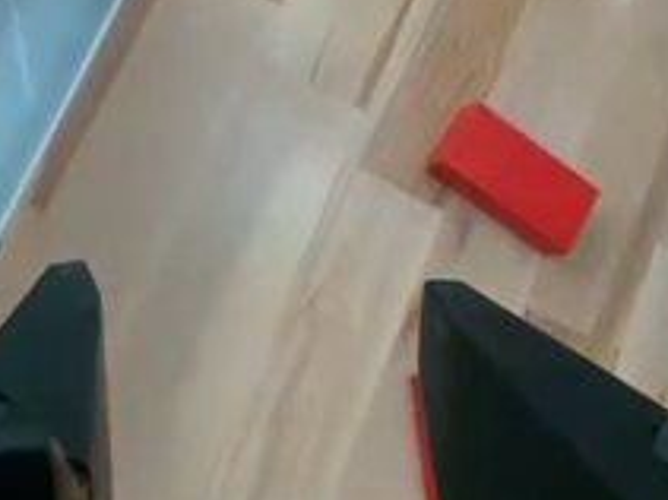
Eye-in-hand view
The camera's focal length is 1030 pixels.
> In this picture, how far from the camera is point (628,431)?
7.2 cm
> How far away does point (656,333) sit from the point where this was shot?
41.9 cm
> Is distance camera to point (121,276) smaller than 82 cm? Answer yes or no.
yes
